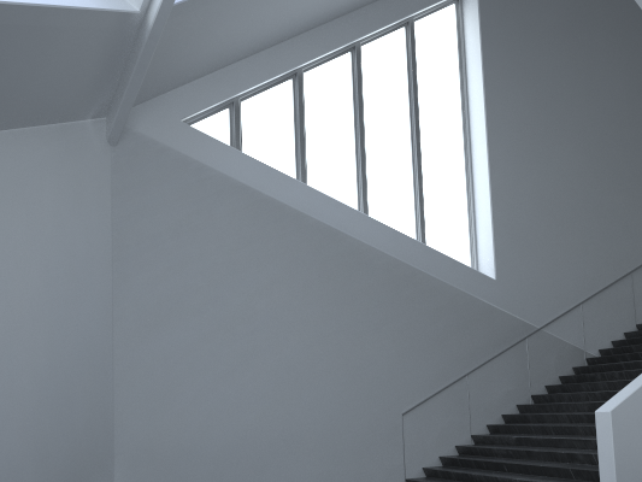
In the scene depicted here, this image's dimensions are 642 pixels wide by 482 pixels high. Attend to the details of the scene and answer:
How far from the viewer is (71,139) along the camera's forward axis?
50.5 ft

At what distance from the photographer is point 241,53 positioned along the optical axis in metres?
17.9

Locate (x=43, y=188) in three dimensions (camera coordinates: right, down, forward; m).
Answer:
(-3.76, -0.71, 14.56)

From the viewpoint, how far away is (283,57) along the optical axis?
60.6 ft

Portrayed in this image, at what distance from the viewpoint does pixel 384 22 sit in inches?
777

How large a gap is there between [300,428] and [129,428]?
296 centimetres

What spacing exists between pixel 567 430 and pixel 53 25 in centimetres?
972

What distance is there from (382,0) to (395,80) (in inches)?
60.9

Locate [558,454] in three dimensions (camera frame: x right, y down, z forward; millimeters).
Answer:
(3428, 3088, 15369)

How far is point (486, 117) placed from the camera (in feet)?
67.9

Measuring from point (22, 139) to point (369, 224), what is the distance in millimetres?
6763

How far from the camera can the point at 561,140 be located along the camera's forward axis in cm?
2167

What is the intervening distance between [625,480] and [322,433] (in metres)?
6.65

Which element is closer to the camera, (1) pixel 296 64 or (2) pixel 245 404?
(2) pixel 245 404

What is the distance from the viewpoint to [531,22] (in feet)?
71.3

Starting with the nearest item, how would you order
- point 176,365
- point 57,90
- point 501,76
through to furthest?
1. point 57,90
2. point 176,365
3. point 501,76

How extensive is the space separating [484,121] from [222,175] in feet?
19.4

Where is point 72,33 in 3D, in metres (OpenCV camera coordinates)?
(-3.16, -2.65, 13.66)

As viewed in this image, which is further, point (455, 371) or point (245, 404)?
point (455, 371)

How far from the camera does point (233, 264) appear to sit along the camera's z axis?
17343 mm

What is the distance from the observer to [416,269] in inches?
758

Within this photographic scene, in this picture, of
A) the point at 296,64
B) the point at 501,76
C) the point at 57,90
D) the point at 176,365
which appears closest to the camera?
the point at 57,90
